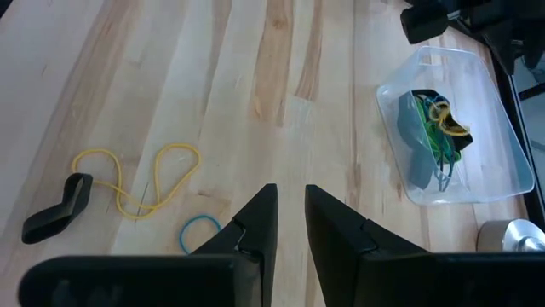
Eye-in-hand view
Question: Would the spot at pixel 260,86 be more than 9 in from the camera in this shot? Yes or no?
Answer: yes

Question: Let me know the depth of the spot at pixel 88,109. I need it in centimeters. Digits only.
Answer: 24.2

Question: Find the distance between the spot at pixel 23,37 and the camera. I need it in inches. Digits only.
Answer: 9.4

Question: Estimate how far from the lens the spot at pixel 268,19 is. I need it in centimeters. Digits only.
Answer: 36.0

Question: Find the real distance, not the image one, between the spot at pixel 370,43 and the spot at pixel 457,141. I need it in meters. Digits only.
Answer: 0.191

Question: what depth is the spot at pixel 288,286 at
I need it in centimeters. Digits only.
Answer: 26.3

